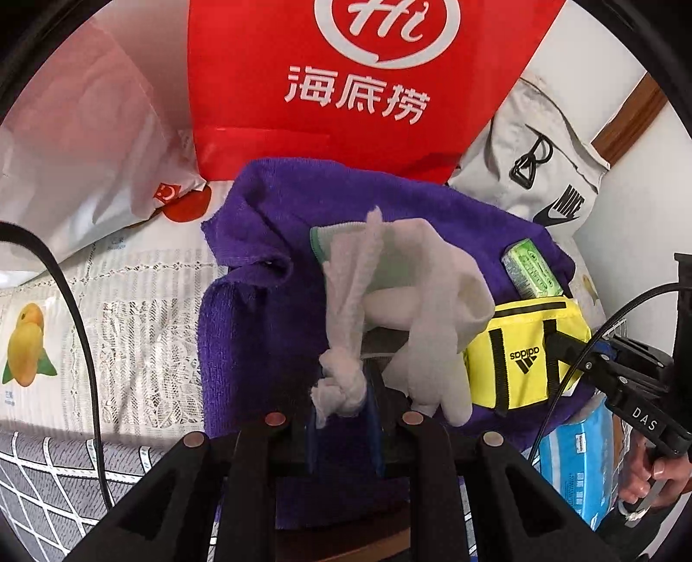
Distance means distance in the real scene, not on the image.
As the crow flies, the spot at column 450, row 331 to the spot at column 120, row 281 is 19 centimetres.
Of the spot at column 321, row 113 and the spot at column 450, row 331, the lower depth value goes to the spot at column 450, row 331.
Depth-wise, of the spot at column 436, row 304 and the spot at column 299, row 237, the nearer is the spot at column 436, row 304.
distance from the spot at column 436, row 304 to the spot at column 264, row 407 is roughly 9 centimetres
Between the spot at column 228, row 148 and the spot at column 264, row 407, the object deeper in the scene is the spot at column 228, row 148.
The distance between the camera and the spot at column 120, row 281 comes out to 13 centimetres.
